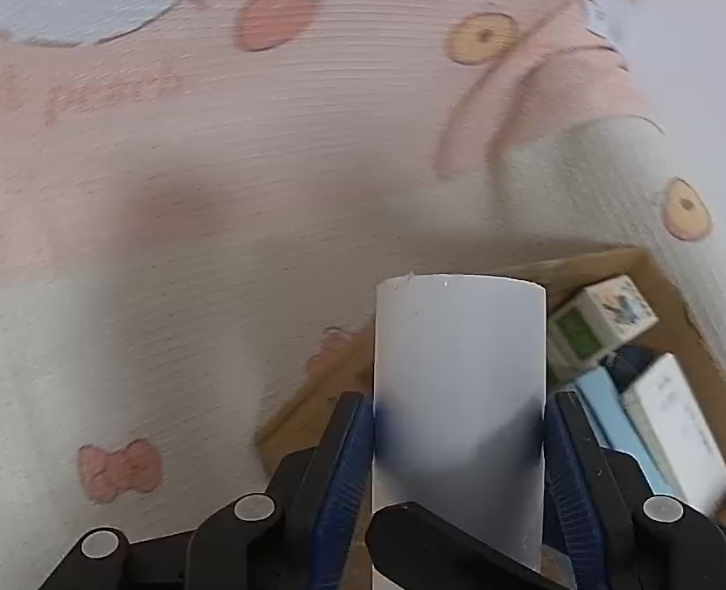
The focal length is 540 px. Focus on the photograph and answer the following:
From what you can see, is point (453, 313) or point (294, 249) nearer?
point (453, 313)

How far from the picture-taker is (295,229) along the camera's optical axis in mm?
460

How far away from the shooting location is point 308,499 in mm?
88

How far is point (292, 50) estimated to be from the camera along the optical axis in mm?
394

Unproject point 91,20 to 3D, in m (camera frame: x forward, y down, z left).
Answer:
(0.283, -0.170, 0.185)

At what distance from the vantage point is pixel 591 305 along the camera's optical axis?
0.352 metres

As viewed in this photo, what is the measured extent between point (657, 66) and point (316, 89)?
0.358 metres

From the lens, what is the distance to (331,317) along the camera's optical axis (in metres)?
0.441

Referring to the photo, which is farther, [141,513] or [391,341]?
[141,513]

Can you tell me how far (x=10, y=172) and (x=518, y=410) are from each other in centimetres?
35.6

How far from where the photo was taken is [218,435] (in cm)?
33.9

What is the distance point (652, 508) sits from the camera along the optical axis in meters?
0.072

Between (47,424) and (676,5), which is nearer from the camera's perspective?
(47,424)

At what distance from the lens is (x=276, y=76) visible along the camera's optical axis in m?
0.402

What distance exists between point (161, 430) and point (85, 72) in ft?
0.780

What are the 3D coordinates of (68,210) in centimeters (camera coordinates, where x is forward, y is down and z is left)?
(34.2, -5.6, 21.4)

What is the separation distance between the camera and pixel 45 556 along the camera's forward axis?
237 mm

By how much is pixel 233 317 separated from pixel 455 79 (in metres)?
0.309

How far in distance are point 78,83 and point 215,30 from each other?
0.347 ft

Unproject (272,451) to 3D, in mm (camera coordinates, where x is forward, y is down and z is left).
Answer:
(333, 99, 60)

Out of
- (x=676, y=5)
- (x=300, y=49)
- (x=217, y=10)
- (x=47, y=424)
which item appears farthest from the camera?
(x=676, y=5)

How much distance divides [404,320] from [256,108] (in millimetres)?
343

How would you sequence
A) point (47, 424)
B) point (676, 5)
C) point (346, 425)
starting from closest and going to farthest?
point (346, 425) → point (47, 424) → point (676, 5)
